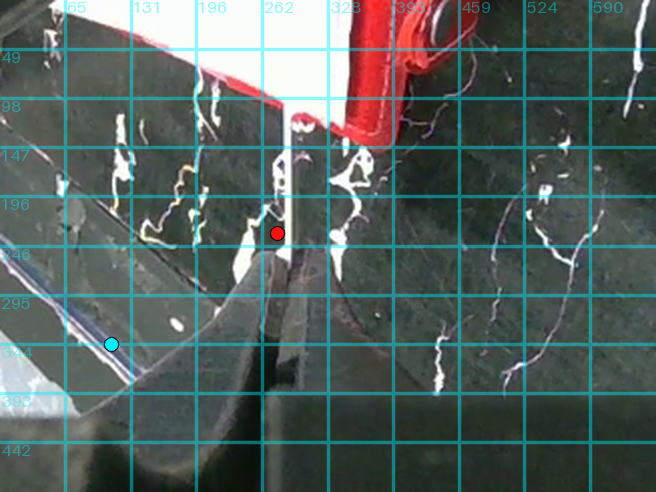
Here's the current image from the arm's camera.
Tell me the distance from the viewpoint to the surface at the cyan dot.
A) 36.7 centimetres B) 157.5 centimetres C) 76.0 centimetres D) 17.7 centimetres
A) 36.7 centimetres
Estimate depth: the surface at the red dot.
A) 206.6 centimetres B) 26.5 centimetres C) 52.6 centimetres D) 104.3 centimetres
B) 26.5 centimetres
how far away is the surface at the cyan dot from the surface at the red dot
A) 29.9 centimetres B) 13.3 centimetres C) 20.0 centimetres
B) 13.3 centimetres
